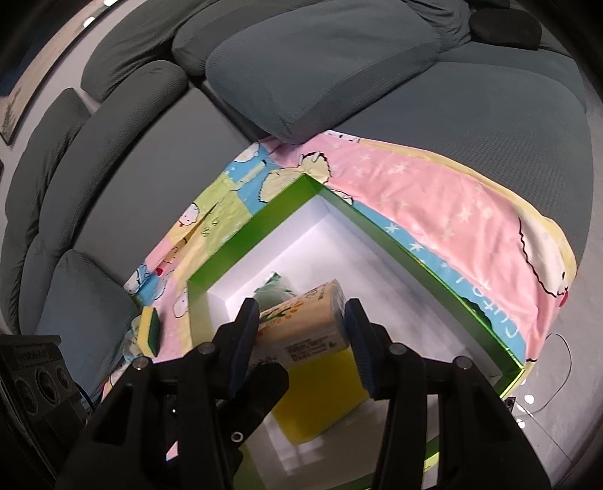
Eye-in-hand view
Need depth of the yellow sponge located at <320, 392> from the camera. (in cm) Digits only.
14.7
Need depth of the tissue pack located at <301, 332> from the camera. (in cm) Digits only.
10.6
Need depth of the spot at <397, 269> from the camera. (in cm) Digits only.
18.6
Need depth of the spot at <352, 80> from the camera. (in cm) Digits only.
40.2
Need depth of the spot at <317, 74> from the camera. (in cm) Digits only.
38.4
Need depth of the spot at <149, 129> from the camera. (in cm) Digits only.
46.7
